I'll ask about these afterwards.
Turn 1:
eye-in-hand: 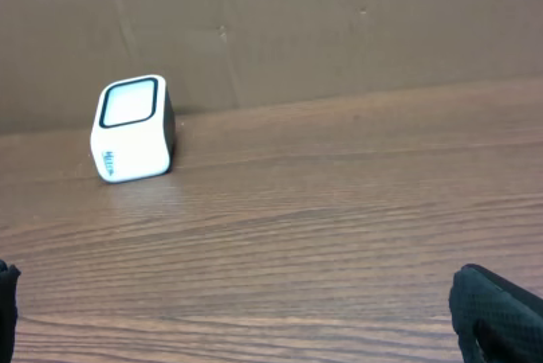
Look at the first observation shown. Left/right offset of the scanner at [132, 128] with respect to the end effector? 13.3 centimetres to the left, more or less.
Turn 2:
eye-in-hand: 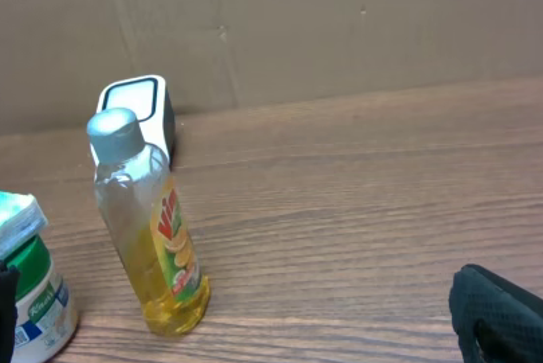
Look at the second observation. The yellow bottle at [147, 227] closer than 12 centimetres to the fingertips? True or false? False.
